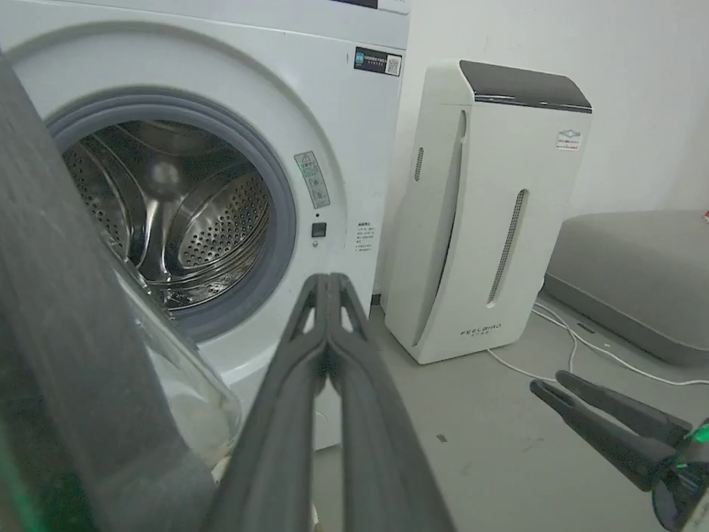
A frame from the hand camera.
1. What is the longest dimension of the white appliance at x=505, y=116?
72.9 cm
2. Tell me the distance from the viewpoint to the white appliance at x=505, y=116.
72.9 cm
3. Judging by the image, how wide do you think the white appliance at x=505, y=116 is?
39.9 cm
